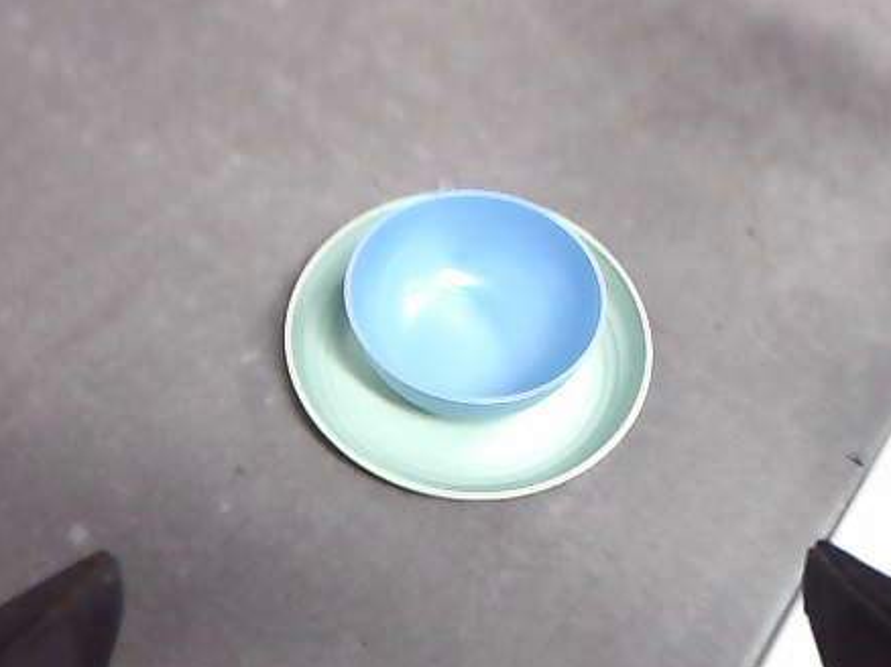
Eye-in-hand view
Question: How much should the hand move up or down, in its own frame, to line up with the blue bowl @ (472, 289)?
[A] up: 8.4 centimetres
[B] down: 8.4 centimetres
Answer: [B] down: 8.4 centimetres

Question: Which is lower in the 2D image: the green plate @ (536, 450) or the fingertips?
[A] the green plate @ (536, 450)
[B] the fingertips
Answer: [B] the fingertips

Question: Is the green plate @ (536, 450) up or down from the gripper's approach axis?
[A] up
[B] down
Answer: [B] down

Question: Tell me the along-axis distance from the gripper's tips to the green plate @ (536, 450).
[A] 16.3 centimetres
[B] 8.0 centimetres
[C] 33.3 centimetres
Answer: [C] 33.3 centimetres

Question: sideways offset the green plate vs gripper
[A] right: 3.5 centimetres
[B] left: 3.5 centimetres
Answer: [A] right: 3.5 centimetres

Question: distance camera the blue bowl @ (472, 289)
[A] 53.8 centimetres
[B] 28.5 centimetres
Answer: [A] 53.8 centimetres

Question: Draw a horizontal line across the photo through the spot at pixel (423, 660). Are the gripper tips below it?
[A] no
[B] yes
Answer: [A] no

